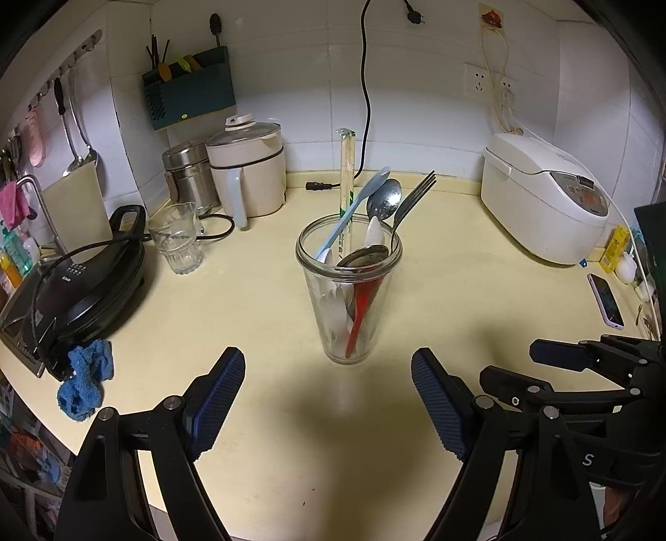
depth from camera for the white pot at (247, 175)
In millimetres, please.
Around 456 millimetres
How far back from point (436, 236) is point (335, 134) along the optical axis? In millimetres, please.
Around 87 millimetres
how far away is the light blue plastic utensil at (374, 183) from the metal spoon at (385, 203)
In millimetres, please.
Around 20 millimetres
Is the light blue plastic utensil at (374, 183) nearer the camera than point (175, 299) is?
Yes
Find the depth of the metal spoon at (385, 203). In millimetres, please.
Around 211 millimetres
